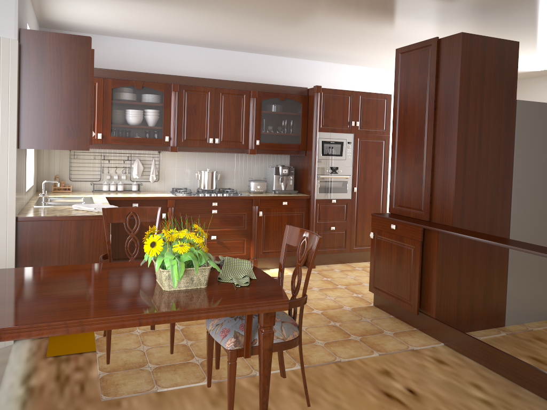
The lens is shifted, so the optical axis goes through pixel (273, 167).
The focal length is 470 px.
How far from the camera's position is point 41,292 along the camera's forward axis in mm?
1717

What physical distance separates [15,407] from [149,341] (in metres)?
0.93

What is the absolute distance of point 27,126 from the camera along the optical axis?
3095 millimetres

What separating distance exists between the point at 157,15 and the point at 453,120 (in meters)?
2.61

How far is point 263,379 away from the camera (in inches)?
69.5

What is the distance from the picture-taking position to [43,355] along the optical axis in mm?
2902

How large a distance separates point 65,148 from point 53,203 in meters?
0.87

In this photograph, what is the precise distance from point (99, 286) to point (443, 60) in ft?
9.42

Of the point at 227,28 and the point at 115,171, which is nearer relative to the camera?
the point at 227,28

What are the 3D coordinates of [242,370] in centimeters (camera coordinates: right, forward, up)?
(-18, 277, -120)

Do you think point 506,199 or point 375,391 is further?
point 506,199

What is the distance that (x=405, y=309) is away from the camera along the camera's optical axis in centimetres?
366

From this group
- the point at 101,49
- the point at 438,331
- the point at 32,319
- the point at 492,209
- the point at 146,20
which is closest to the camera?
the point at 32,319

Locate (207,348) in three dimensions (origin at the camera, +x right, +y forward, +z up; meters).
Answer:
(-0.30, 2.17, -0.84)

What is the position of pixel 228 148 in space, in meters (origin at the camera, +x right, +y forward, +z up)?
(-0.48, 5.04, 0.20)

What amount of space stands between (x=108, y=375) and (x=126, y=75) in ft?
9.52

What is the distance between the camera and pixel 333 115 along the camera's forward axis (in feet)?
17.7

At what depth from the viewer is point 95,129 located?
452cm

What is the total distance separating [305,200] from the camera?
208 inches

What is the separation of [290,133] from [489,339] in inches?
112

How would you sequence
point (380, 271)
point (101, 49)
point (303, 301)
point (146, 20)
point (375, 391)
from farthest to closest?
point (101, 49) > point (146, 20) > point (380, 271) > point (375, 391) > point (303, 301)

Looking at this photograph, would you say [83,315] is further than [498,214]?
No

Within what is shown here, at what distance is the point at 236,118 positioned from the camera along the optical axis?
506 centimetres
